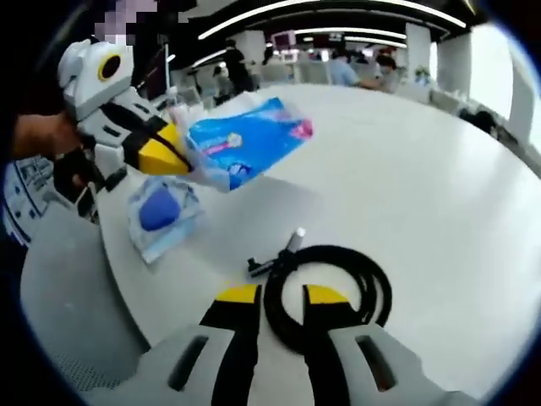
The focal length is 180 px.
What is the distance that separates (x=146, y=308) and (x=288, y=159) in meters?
0.304

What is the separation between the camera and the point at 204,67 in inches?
147.84

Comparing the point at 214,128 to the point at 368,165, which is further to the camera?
the point at 368,165

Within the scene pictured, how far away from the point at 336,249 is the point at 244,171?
110 millimetres

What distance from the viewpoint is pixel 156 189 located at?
283 millimetres

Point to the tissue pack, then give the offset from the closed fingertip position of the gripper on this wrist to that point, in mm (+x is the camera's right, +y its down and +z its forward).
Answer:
(245, 140), offset (-41, -113, 21)

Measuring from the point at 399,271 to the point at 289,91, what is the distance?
89.2cm

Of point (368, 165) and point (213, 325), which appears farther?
point (368, 165)

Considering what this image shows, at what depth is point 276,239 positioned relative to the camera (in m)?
0.190

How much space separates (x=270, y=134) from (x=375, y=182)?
0.165 metres

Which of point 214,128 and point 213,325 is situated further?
point 214,128

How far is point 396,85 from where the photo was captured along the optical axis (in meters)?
1.433

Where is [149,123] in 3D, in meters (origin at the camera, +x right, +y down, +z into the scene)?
(-0.122, -0.077, 0.123)

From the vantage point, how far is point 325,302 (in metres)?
0.080

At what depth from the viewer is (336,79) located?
1578 mm

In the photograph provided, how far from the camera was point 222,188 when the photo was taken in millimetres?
126

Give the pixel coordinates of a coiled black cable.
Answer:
[365,273]

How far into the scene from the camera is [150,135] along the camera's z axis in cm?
12.2

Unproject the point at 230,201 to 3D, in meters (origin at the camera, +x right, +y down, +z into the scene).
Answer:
(-0.067, -0.006, 0.243)
